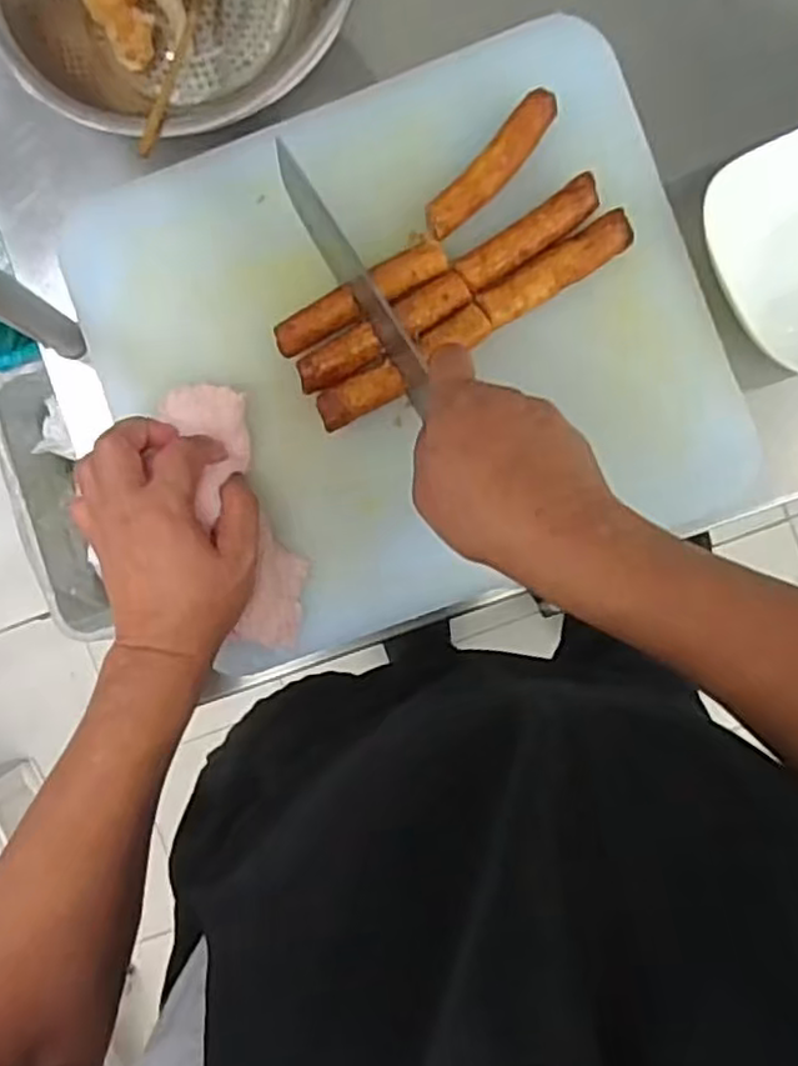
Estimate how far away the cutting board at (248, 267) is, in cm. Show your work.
Opposite edges: (112, 416), (671, 208)
Physical size: about 39.4 cm
Size in pixels = sqrt((671 - 112)^2 + (416 - 208)^2) = 596 px
Focal length: about 810 px
Depth = focal length * physical size / size in pixels = 810 * 39.4 / 596 = 53.5 cm
